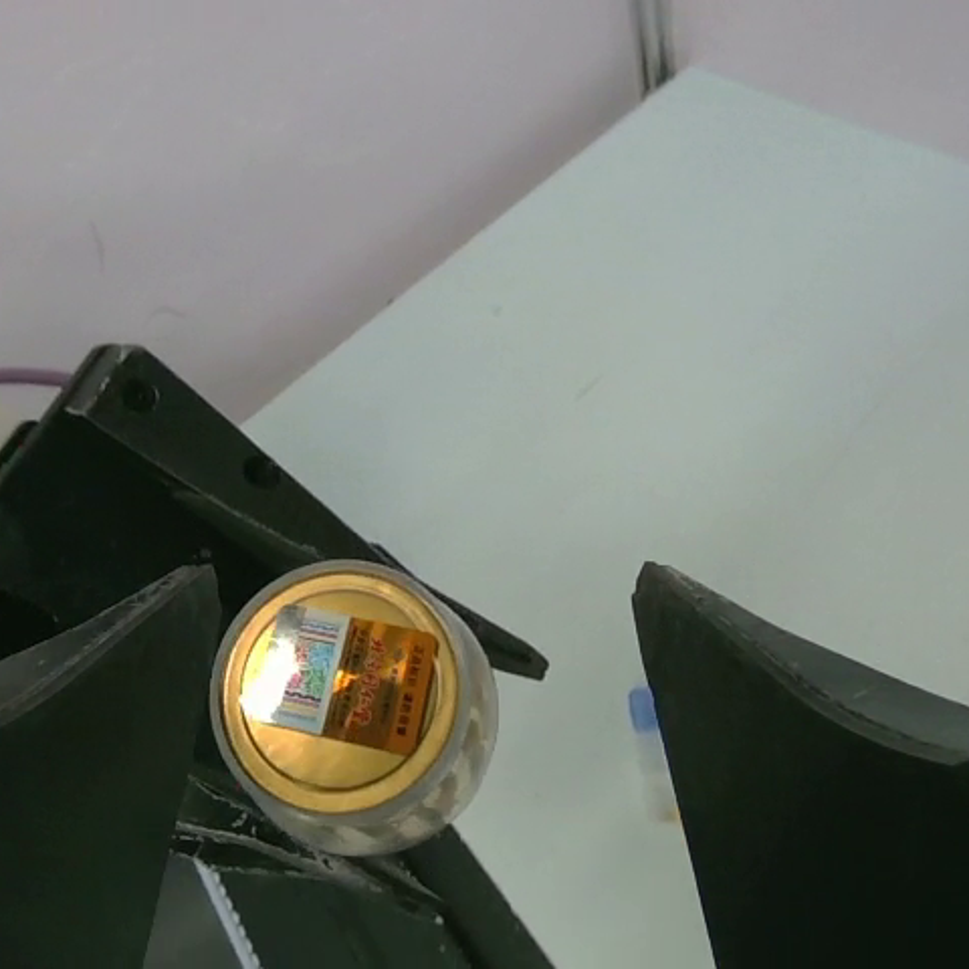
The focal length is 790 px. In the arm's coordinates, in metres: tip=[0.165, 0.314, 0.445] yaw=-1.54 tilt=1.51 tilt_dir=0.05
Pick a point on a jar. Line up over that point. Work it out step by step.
Jar: at (352, 685)
Where the gripper would land: (660, 895)
Offset right in the image ≈ -0.007 m
Offset up in the image ≈ -0.027 m (measured parallel to the ground, though from here the point appears above the landing spot)
Image right, in the arm's axes = (cos(yaw), sin(yaw)) = (cos(-1.54), sin(-1.54)) = (0.031, -1.000)
Image up, in the arm's axes = (-sin(yaw), cos(yaw)) = (1.000, 0.031)
Move = offset right · image right + offset up · image up = -0.007 · (0.031, -1.000) + (-0.027) · (1.000, 0.031) = (-0.027, 0.006) m
Target = tip + move = (0.165, 0.314) + (-0.027, 0.006) = (0.138, 0.320) m
Distance to move = √((-0.027)² + 0.006²) = 0.028 m
Lined up already (within 0.02 m)? 0.028 ≥ 0.02, so no
